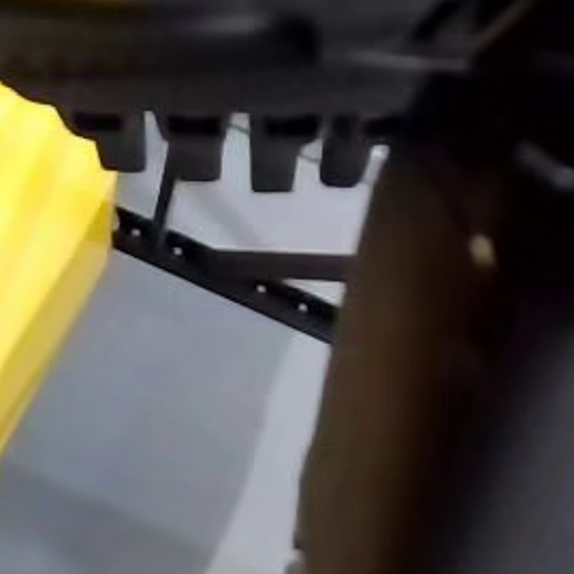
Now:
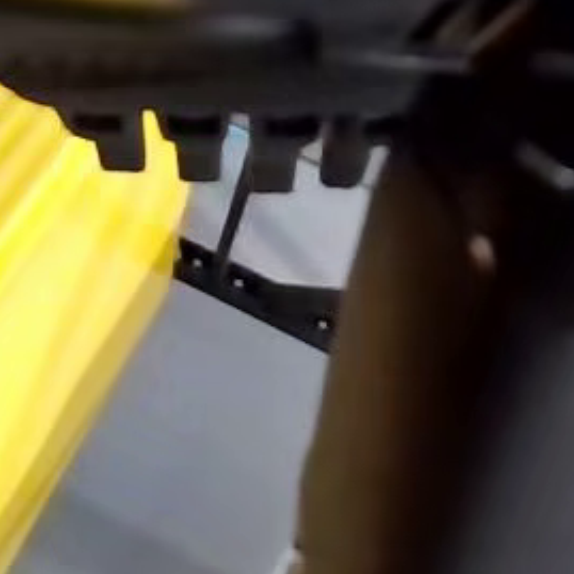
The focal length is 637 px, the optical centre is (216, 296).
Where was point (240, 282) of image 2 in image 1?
[179, 250]
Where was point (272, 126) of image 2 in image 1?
on the gripper
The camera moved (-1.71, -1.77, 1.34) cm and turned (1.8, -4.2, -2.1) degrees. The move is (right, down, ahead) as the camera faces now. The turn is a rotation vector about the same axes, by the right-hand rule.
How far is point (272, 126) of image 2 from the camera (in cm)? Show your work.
In image 1: it moves with the camera, so can't triangulate
Estimated depth ≈ 9.1 cm
